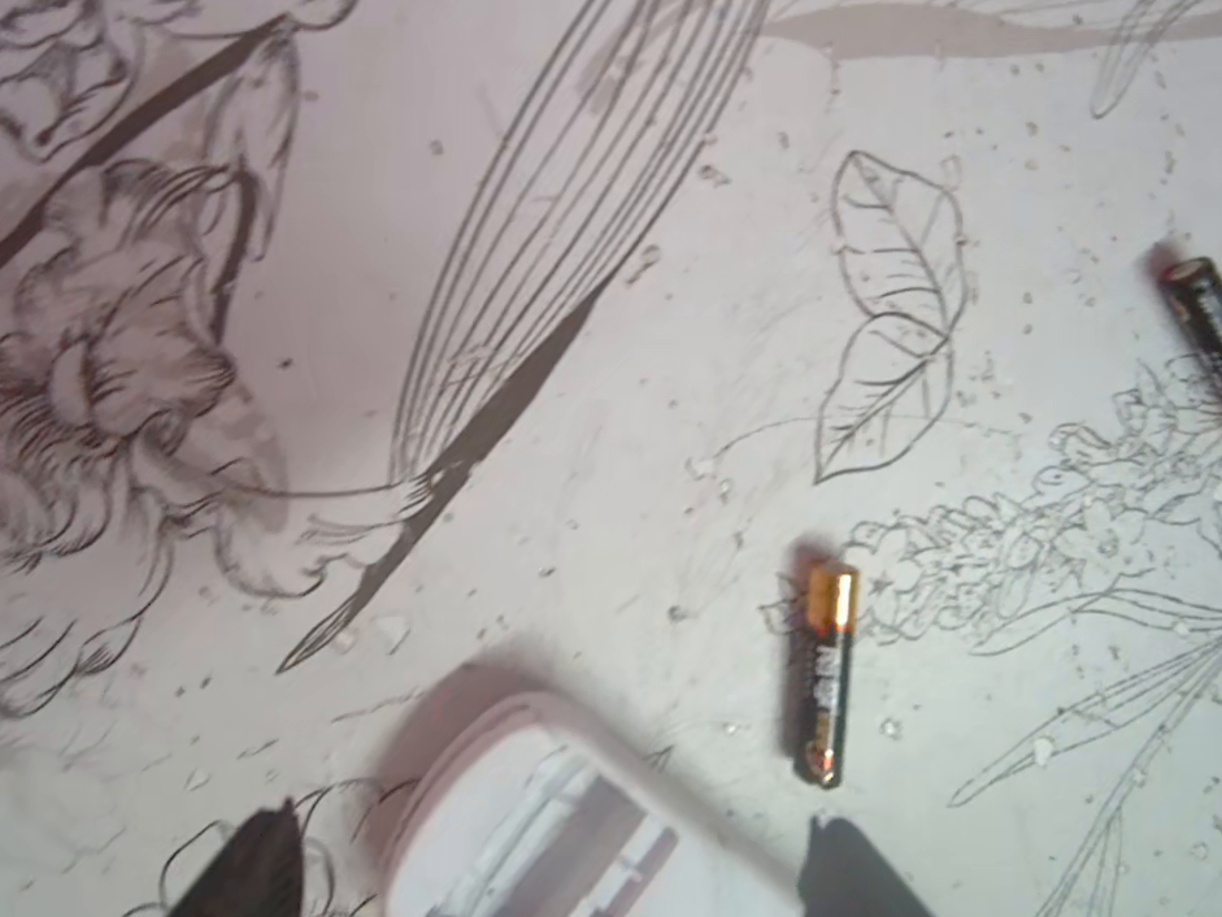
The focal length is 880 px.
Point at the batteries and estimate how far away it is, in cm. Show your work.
Location: (822, 676)
Opposite edges: (821, 787), (834, 564)
Size in the image = sqrt((834 - 821)**2 + (787 - 564)**2) = 223 px
Real size ~ 4.7 cm
Distance from the camera = focal length * real size / size in the image = 880 * 4.7 / 223 = 18.5 cm
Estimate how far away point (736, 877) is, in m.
0.177
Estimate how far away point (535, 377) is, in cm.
18.2
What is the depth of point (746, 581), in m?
0.189
